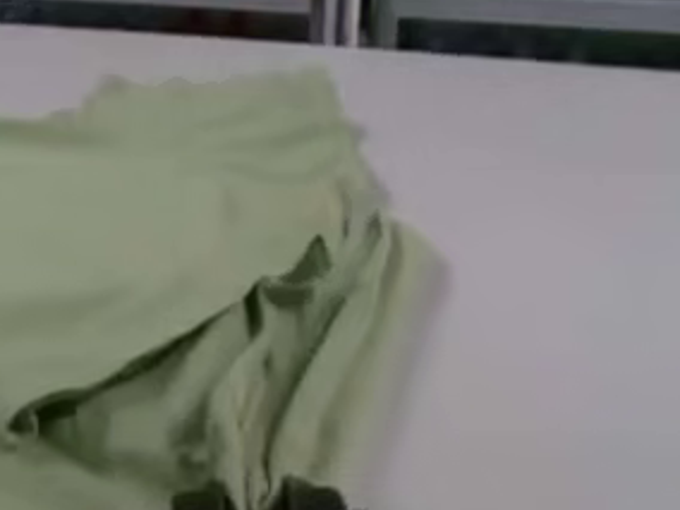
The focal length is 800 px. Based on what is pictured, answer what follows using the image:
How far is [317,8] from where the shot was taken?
110.6cm

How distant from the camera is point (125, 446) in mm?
259

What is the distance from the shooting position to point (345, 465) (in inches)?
10.89

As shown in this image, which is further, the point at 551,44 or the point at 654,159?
the point at 551,44

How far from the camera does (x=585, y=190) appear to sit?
471mm

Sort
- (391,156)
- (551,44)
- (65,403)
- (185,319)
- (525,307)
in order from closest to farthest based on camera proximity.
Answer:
1. (65,403)
2. (185,319)
3. (525,307)
4. (391,156)
5. (551,44)

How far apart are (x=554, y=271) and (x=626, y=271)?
3.4cm

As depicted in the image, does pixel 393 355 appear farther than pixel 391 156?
No

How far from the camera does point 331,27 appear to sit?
1.10 meters

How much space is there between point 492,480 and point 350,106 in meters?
0.34

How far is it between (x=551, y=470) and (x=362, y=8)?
36.00 inches

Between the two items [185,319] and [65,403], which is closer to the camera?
[65,403]

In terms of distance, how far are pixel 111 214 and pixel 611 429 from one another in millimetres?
252

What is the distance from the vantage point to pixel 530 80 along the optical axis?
2.020 ft

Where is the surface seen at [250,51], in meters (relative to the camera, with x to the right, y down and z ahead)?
(-0.075, -0.164, 0.660)

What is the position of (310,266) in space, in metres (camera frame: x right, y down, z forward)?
(-0.014, 0.006, 0.359)

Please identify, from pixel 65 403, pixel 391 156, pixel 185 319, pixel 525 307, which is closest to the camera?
pixel 65 403

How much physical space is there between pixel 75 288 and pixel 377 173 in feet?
0.69

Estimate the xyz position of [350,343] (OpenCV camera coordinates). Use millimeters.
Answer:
(3, 35, 311)

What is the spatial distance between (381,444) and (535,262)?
15.3cm

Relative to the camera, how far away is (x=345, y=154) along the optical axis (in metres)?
0.48

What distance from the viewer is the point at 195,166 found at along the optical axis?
0.45 m

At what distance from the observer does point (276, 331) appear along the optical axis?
0.31 m
